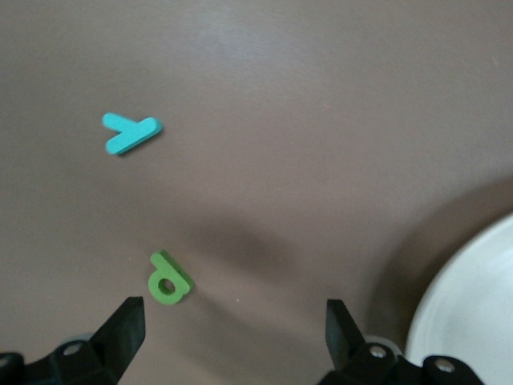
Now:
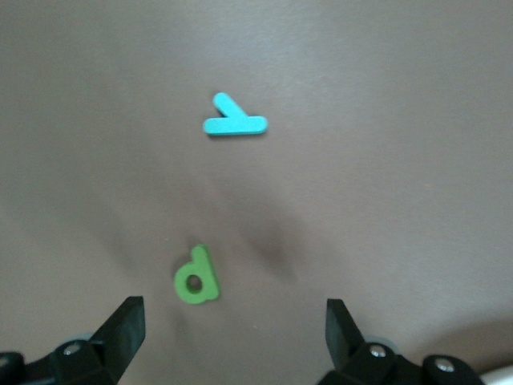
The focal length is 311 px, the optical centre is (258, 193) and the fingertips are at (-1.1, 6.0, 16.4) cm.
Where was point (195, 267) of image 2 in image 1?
[160, 271]
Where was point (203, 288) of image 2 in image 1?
[174, 287]
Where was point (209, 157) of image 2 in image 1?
[128, 173]
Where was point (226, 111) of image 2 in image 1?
[117, 127]
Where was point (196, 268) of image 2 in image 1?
[162, 272]
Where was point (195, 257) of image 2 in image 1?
[157, 263]
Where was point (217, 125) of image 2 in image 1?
[117, 143]
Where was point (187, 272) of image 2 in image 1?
[156, 278]
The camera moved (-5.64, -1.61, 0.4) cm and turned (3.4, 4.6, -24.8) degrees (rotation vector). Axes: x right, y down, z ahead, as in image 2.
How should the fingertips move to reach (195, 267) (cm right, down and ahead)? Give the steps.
Same point in image 1: (160, 271)
Lens distortion: small
Corrected for the turn = (160, 271) rotated by (-3.4, -4.6, 24.8) degrees = (102, 237)
Disparity in x = 102 - 195 = -93 px
Pixels from centre = 102 - 258 = -156 px
Depth = (focal length * move right - pixels from centre * move ahead) / disparity = (311 * (-5.64) - (-156) * 0.4) / (-93) = (-1754.04 - (-62.4)) / (-93) = -1691.64 / (-93) = 18.2 cm
Right of the camera = (x - centre x) * depth / focal length = (195 - 258) * 18.2 / 311 = -3.7 cm
Down from the camera = (y - centre y) * depth / focal length = (267 - 193) * 18.2 / 311 = 4.3 cm
Offset = (right, down, depth) - fingertips = (-3.7, 4.3, 18.2) - (-1.1, 6.0, 16.4) = (-2.6, -1.7, 1.8) cm
Between the fingers? no
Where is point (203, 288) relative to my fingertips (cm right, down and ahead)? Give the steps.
Same point in image 1: (174, 287)
Lens distortion: small
Corrected for the turn = (174, 287) rotated by (-3.4, -4.6, 24.8) degrees = (108, 258)
Disparity in x = 108 - 203 = -95 px
Pixels from centre = 108 - 258 = -150 px
Depth = (focal length * move right - pixels from centre * move ahead) / disparity = (311 * (-5.64) - (-150) * 0.4) / (-95) = (-1754.04 - (-60)) / (-95) = -1694.04 / (-95) = 17.8 cm
Right of the camera = (x - centre x) * depth / focal length = (203 - 258) * 17.8 / 311 = -3.1 cm
Down from the camera = (y - centre y) * depth / focal length = (288 - 193) * 17.8 / 311 = 5.4 cm
Offset = (right, down, depth) - fingertips = (-3.1, 5.4, 17.8) - (-1.1, 6.0, 16.4) = (-2.0, -0.6, 1.4) cm
Between the fingers? maybe
